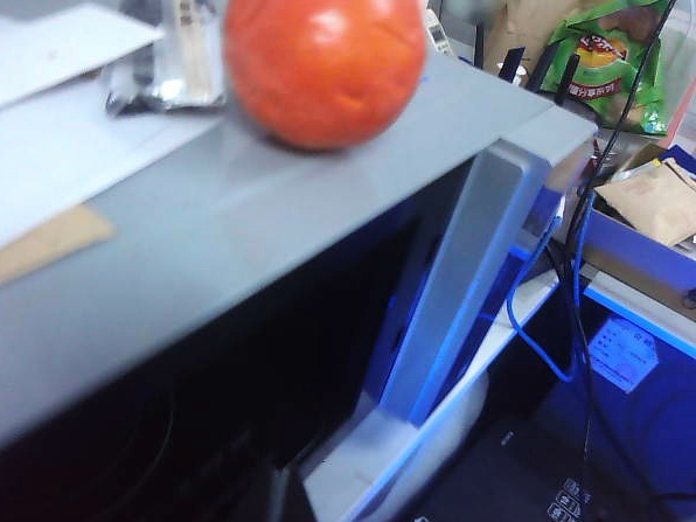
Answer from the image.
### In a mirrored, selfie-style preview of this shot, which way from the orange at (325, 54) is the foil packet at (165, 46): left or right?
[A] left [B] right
B

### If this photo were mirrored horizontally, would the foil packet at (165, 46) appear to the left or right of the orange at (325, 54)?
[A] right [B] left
A

